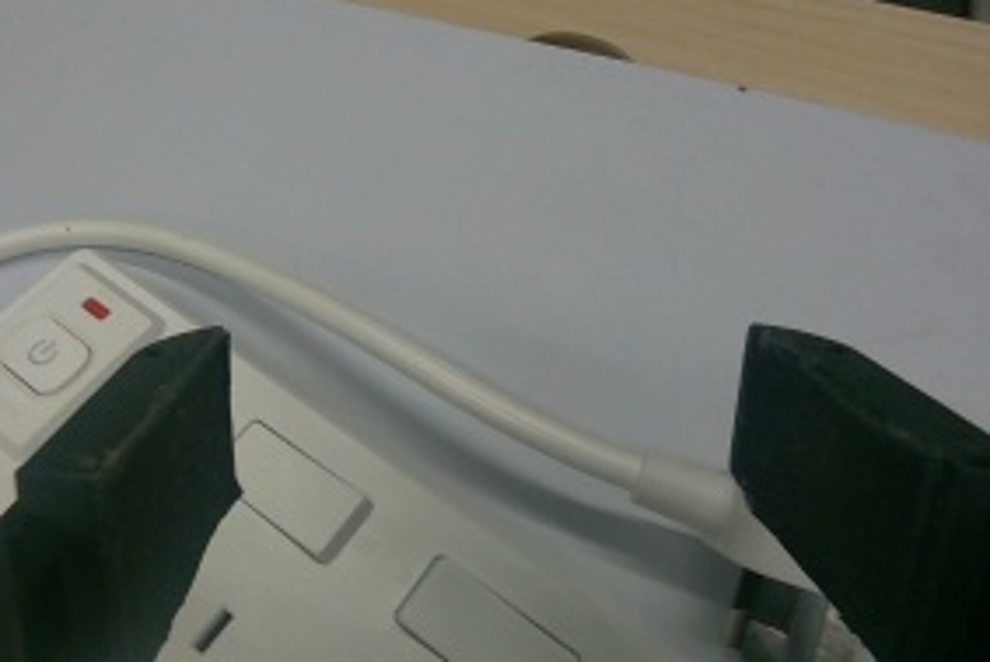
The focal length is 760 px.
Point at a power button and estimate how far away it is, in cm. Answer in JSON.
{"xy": [40, 355], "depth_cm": 15.4}
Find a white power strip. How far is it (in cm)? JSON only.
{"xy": [376, 635], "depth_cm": 12.7}
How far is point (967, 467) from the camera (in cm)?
6.6
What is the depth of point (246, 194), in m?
0.212
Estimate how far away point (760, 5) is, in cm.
29.3
